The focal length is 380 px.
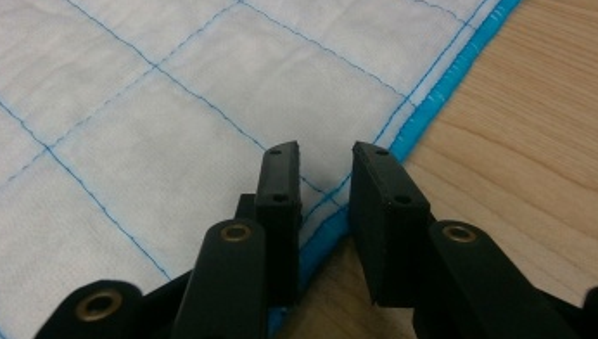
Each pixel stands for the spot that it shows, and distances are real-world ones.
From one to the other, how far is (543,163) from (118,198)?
0.444ft

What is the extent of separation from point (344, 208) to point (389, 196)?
1.23 inches

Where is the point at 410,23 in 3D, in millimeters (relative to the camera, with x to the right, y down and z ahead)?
(45, -59, 151)

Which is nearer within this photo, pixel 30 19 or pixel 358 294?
pixel 358 294

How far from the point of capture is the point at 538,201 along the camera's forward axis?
117 mm

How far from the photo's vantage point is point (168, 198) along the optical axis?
0.376 ft

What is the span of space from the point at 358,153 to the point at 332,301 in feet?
0.138

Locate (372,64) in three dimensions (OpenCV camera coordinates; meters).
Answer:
(0.028, -0.039, 0.141)

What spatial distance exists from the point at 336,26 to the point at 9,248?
13.5cm

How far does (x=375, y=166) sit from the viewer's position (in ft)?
0.271

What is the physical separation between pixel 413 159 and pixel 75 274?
107mm

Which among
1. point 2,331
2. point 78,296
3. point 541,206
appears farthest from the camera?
point 541,206

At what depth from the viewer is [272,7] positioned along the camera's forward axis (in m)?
0.153

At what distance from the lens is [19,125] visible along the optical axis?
0.413ft

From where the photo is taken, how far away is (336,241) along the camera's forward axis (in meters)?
0.103

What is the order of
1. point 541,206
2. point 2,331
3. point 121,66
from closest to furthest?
point 2,331 < point 541,206 < point 121,66

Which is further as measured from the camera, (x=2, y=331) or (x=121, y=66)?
(x=121, y=66)

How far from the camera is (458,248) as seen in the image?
65 millimetres

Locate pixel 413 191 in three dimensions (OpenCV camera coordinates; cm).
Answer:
(2.3, 0.4, 7.5)

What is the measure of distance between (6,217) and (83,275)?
1.32 inches

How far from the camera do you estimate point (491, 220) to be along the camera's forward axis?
0.114 meters

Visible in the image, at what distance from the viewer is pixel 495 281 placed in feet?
0.190
